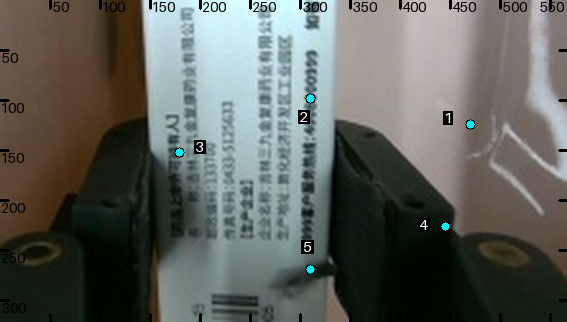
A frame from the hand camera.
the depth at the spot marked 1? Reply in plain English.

That's 18.6 cm.

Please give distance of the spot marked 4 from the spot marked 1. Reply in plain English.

11.7 cm

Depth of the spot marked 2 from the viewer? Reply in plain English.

It's roughly 8.2 cm from the lens.

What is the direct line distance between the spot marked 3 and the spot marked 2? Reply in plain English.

That's roughly 2.1 cm.

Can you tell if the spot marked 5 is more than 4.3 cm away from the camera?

Yes.

